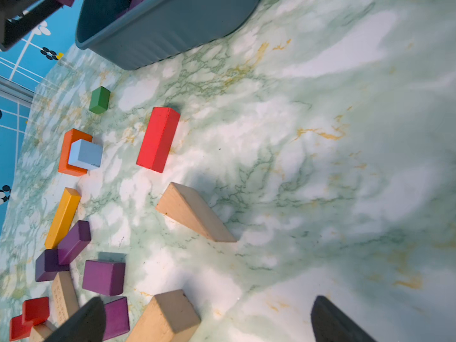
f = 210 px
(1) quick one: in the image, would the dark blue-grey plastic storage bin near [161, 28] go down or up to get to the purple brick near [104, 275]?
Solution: Down
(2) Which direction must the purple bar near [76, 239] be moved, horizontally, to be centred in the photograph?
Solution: Right
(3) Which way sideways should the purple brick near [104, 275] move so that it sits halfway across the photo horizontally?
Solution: Right
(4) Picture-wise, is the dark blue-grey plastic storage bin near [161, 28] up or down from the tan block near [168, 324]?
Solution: Up
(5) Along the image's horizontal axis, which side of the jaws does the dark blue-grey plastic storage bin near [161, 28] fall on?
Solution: Left
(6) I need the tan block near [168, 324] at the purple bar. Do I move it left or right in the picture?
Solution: Left
